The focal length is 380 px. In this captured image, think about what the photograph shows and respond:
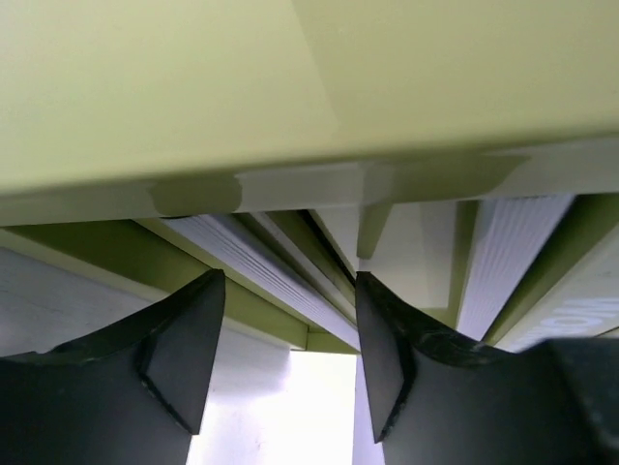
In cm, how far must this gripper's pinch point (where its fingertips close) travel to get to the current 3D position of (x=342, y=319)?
4.2

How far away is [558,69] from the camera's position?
43mm

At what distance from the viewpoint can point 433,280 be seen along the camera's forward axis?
6.31 inches

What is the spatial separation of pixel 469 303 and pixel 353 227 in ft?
0.153

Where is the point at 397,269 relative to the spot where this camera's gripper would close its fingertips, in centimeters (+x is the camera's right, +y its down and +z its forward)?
(4.3, -0.3, 0.2)

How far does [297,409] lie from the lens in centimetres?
33.1

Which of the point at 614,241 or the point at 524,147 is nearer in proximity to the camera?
the point at 524,147

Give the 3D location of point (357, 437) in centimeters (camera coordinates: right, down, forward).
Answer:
(8.2, 29.9, 56.2)

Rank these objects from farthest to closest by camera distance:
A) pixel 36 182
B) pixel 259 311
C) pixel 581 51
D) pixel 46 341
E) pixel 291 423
pixel 291 423
pixel 259 311
pixel 46 341
pixel 36 182
pixel 581 51

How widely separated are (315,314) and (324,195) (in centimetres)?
11.1

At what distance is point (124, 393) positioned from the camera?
0.068 meters

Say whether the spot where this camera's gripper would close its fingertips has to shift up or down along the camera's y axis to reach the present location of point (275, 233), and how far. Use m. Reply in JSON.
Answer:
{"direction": "up", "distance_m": 0.017}

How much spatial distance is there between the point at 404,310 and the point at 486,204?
0.044 metres

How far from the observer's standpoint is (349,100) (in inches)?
1.97

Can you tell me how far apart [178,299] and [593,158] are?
9.8 cm

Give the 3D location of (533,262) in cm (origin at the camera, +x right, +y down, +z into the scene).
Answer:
(6.0, 0.7, 9.8)

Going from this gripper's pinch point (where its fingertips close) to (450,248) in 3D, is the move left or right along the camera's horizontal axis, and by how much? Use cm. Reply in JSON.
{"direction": "right", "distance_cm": 5.5}

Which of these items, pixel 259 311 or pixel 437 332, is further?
pixel 259 311

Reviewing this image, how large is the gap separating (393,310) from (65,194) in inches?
3.09

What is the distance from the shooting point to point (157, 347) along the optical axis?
0.082 metres

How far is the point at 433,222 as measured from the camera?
0.356 feet

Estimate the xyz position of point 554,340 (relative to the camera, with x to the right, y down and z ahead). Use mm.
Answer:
(24, 10, 36)

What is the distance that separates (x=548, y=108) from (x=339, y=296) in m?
0.120

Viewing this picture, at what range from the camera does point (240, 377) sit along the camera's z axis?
23.7 centimetres

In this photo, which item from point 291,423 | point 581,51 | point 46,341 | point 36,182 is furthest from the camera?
point 291,423

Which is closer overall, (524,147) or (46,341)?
(524,147)

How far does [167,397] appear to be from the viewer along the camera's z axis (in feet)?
0.291
